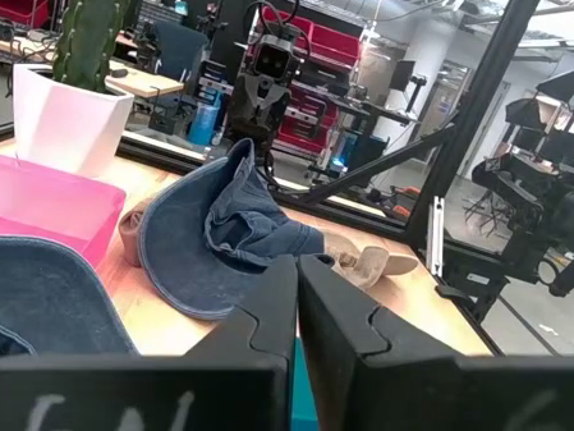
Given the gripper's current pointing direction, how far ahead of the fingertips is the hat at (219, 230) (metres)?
0.321m.
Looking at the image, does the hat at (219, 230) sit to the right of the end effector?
No.
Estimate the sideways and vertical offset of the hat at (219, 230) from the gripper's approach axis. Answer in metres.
0.056m to the left and 0.127m down.
